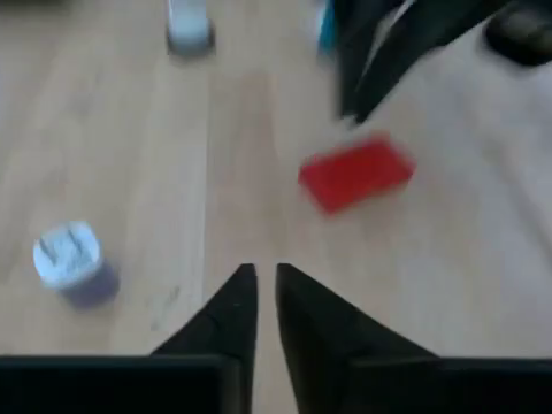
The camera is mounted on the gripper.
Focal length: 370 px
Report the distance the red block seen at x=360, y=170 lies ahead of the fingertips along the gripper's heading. 11.6 cm
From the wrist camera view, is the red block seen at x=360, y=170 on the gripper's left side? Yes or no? no
